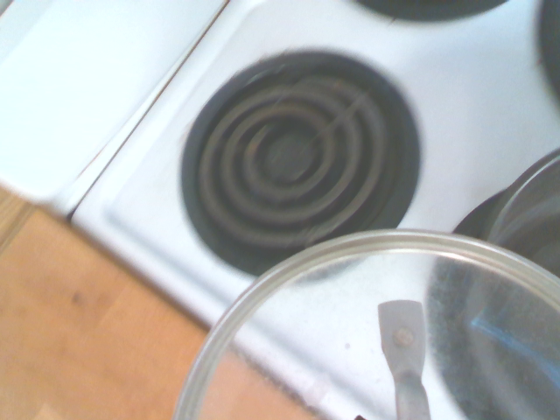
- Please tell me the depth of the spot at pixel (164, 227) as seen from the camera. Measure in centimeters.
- Around 40.5 cm
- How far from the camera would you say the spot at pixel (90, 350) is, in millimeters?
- Around 379 mm
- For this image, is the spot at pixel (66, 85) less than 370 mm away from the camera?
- No
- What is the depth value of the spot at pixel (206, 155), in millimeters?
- Around 413 mm
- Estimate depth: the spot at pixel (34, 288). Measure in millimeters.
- Around 404 mm
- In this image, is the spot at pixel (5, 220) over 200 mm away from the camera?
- Yes
